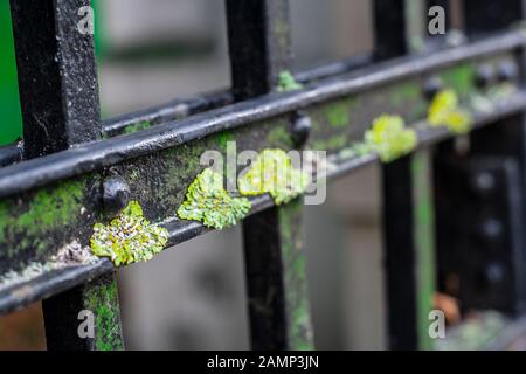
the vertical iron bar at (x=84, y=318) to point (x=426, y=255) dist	10.0 inches
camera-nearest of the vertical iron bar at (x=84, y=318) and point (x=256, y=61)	the vertical iron bar at (x=84, y=318)
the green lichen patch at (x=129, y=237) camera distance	17.9 inches
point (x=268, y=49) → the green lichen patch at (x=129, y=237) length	4.5 inches
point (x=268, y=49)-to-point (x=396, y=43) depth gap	4.1 inches
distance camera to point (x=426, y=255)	25.8 inches
